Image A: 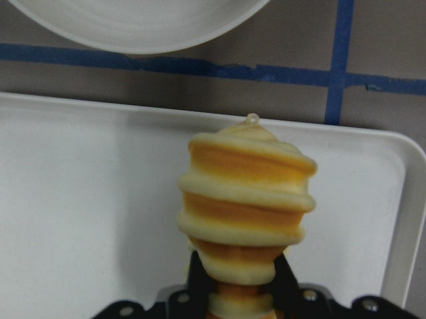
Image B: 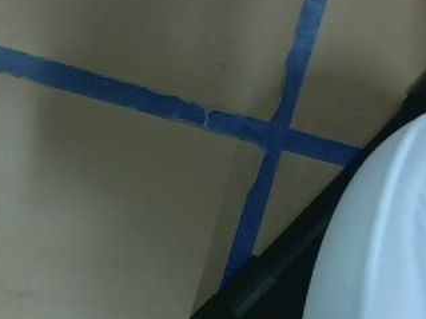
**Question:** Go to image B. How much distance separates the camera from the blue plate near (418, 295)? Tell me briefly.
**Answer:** It's 9.1 inches away.

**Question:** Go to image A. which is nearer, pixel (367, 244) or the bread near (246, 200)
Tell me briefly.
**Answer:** That's the bread near (246, 200).

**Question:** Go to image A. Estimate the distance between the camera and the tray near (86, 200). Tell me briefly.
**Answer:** Estimated at 8.1 inches.

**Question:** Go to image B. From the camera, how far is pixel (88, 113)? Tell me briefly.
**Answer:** Roughly 9.8 inches from the viewpoint.

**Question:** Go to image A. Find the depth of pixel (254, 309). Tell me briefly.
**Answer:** Looks like 5.1 inches.

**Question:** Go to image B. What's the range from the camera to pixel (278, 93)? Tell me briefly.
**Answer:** Pixel (278, 93) sits about 10.3 inches away.

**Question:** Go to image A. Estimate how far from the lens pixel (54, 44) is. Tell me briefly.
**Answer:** Around 7.5 inches.

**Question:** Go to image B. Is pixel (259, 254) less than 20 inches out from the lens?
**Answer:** Yes

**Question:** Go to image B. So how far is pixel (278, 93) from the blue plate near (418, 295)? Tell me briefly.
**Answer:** Just about 3.9 inches.

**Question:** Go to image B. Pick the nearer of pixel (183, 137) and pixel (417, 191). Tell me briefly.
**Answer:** It looks like pixel (417, 191) is nearer.

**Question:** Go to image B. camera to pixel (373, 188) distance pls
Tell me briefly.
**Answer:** Around 7.0 inches.

